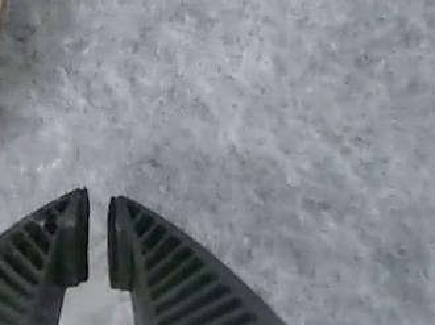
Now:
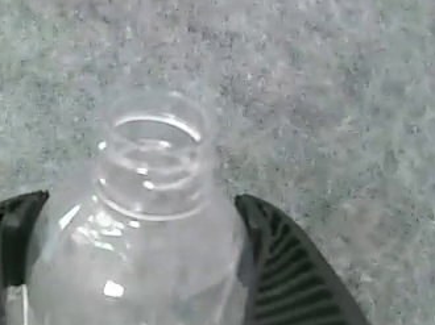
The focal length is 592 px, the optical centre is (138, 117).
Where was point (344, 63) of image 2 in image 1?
[386, 252]
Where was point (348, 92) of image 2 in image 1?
[405, 298]
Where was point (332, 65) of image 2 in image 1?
[367, 260]
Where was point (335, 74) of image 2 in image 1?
[376, 273]
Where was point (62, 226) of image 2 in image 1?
out of view
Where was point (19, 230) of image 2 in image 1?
on the gripper
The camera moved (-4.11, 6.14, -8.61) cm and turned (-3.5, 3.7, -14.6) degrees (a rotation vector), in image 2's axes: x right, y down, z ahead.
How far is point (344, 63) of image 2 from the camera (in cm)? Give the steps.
In image 1: (386, 252)
Lens distortion: small
Corrected for the turn = (386, 252) rotated by (3.5, -3.7, 14.6) degrees = (304, 263)
Parallax in y = 263 - 63 = 200 px
Pixels from centre = 263 - 117 = 146 px
Depth = (focal length * move down - pixels from centre * move ahead) / parallax = (592 * 6.14 - 146 * (-8.61)) / 200 = (3634.88 - (-1257.06)) / 200 = 4891.94 / 200 = 24.5 cm
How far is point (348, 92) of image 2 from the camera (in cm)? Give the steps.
In image 1: (405, 298)
Lens distortion: small
Corrected for the turn = (405, 298) rotated by (3.5, -3.7, 14.6) degrees = (309, 309)
Parallax in y = 309 - 92 = 217 px
Pixels from centre = 309 - 117 = 192 px
Depth = (focal length * move down - pixels from centre * move ahead) / parallax = (592 * 6.14 - 192 * (-8.61)) / 217 = (3634.88 - (-1653.12)) / 217 = 5288 / 217 = 24.4 cm
